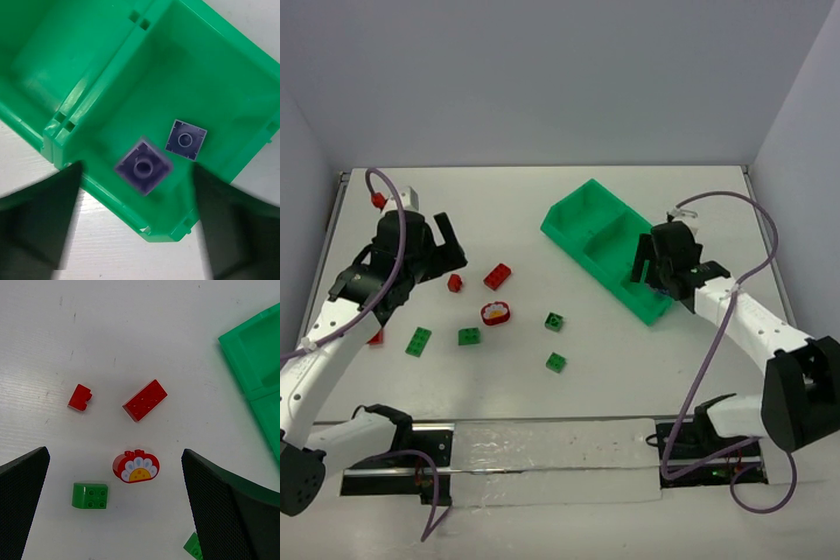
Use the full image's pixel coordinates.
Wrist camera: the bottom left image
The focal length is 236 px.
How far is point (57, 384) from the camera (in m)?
0.335
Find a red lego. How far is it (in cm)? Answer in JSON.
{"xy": [145, 400], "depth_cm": 34.9}
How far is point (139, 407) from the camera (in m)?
0.347
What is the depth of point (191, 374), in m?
0.392
